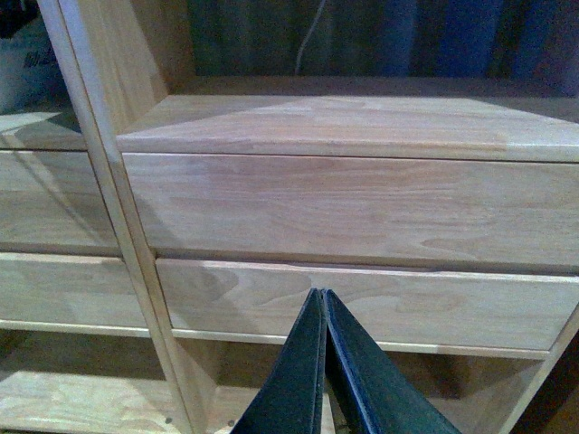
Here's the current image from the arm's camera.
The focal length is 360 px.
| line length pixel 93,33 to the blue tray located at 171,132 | no blue tray in this image |
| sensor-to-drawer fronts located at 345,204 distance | 16.3 inches |
